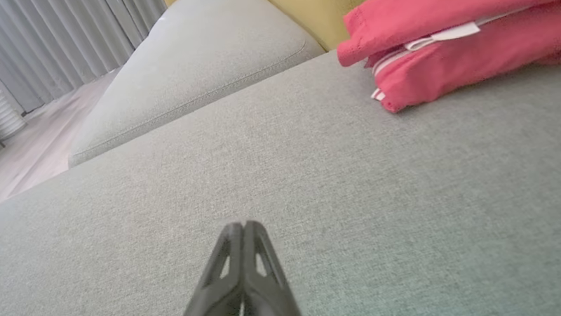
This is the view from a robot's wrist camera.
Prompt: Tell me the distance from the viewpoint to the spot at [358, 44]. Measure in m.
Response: The camera is 0.27 meters from the spot at [358, 44].

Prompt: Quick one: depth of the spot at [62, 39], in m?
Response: It's 3.45 meters away.

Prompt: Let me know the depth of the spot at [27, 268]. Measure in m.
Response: The camera is 0.26 meters from the spot at [27, 268].

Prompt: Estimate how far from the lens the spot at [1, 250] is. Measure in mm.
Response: The spot at [1, 250] sits about 304 millimeters away.

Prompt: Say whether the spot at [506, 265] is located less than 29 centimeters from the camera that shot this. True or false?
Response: true

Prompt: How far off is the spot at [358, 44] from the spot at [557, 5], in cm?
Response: Best guess: 12 centimeters.

